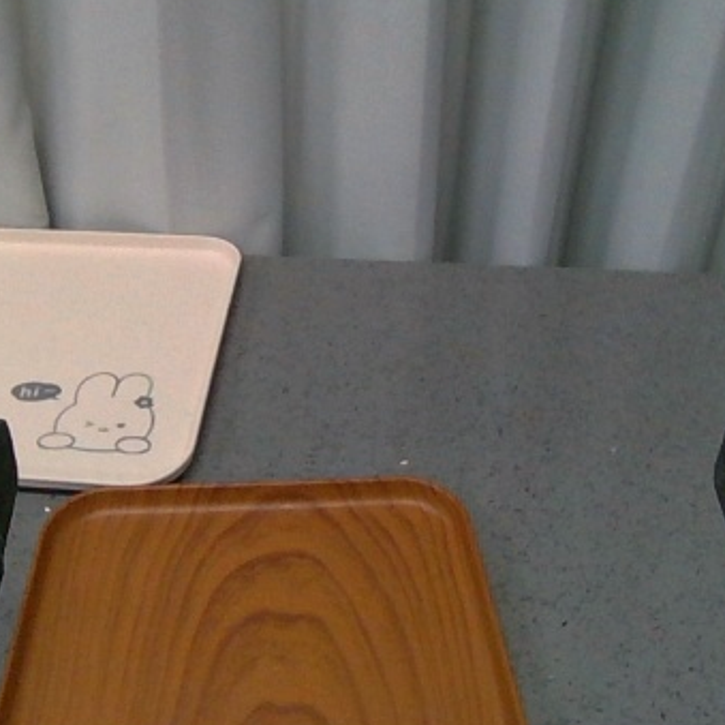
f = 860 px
The sideways and vertical offset from the gripper's axis to the orange tray seen at [285, 614] is 0.6 cm left and 28.1 cm down.
The distance from the camera to the orange tray seen at [285, 614] is 40.1 cm.
